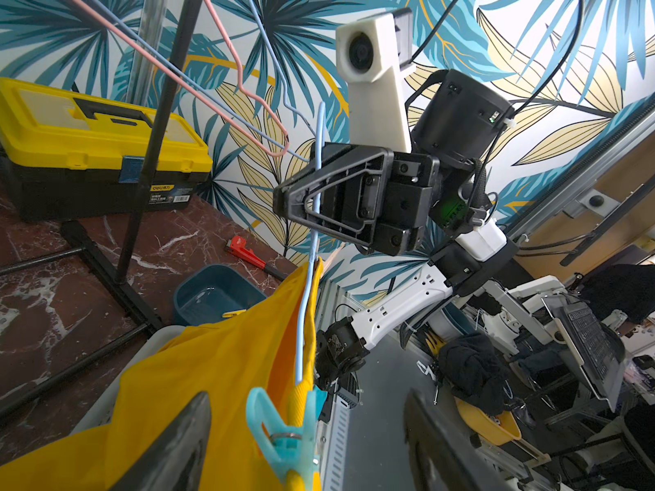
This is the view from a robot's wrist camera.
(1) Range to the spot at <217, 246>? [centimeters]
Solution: That's 70.6 cm.
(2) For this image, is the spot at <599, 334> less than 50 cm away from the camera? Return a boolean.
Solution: False
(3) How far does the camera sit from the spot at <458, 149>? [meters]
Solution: The camera is 0.250 m from the spot at <458, 149>.
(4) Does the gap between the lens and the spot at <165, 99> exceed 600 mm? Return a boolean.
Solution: False
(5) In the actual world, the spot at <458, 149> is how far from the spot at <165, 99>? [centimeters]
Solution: That's roughly 32.6 cm.
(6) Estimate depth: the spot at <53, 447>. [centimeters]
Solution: It's 20.8 cm away.
